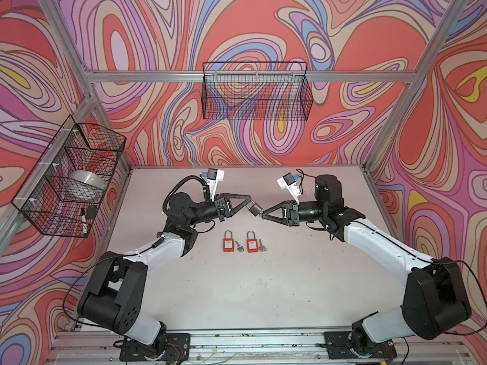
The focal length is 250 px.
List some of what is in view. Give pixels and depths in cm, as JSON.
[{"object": "white tape roll", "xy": [90, 179], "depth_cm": 74.8}]
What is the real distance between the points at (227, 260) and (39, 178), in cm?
62.7
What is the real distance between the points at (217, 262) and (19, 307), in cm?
55.8
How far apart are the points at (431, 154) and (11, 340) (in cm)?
134.0
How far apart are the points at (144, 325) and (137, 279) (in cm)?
20.4
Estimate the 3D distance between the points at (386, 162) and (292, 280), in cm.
71.4
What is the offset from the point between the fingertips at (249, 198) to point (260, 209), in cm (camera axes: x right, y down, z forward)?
3.1, 3.1, 0.6
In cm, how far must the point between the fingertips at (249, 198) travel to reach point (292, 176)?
13.9
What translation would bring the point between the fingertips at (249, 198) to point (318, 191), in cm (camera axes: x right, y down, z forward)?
18.2, -2.2, -5.3
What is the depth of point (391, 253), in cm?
50.4
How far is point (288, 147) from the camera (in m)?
1.217
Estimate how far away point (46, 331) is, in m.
0.729
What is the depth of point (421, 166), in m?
0.925
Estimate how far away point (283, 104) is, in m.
1.050
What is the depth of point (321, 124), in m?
1.122
